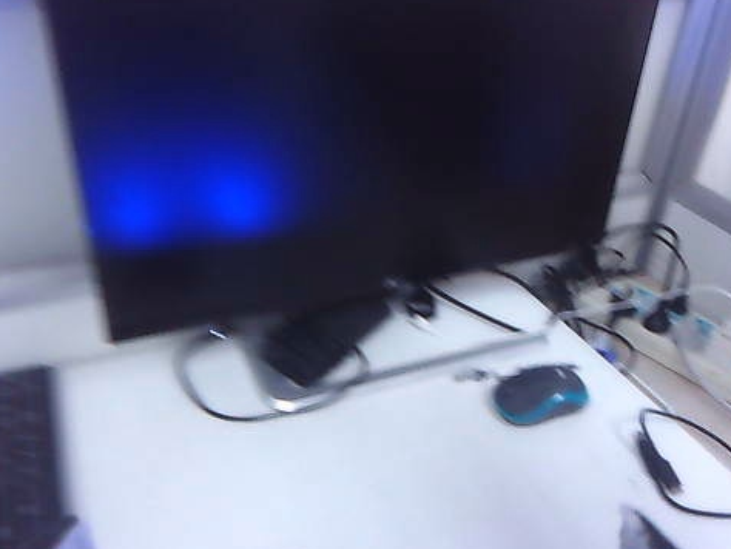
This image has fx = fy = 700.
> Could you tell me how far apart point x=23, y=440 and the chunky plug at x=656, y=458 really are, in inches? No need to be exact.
Approx. 22in
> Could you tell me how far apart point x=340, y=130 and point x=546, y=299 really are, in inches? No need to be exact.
Approx. 16in
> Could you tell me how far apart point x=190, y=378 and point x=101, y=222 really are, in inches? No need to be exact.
Approx. 8in
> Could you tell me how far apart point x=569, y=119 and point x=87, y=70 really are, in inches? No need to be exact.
Approx. 17in
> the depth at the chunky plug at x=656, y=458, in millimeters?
Approx. 644mm
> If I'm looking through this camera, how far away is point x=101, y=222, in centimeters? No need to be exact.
Approx. 57cm
